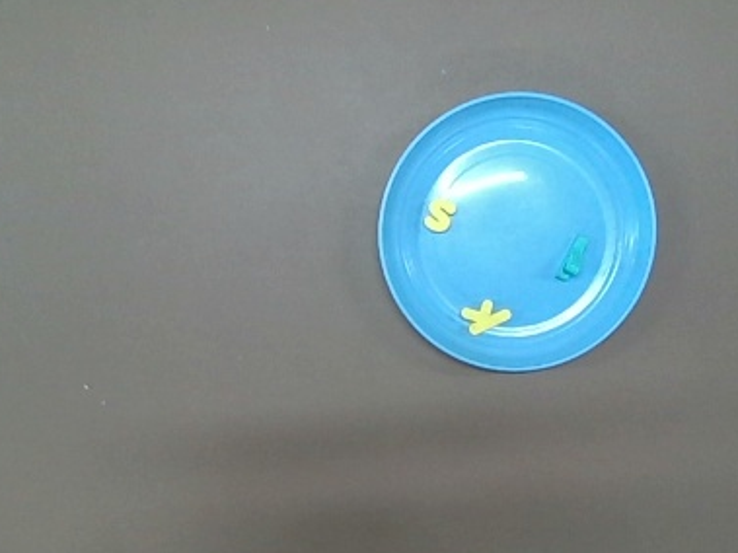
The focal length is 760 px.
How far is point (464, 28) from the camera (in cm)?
54.5
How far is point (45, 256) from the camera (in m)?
0.57
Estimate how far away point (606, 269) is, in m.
0.55
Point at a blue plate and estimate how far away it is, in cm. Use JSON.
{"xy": [524, 141], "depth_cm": 54.4}
